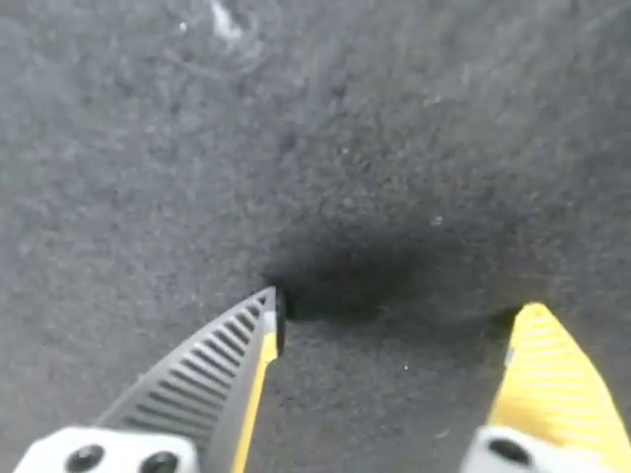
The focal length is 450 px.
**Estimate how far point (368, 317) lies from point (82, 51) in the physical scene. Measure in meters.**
They're about 0.101 meters apart.

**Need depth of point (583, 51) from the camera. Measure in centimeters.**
8.5 centimeters, roughly.

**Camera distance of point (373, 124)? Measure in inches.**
Depth: 3.9 inches.

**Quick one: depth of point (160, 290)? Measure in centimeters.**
Roughly 14.0 centimeters from the viewpoint.

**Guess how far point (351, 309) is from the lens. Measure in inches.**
5.3 inches, roughly.

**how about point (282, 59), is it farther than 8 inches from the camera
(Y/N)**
N

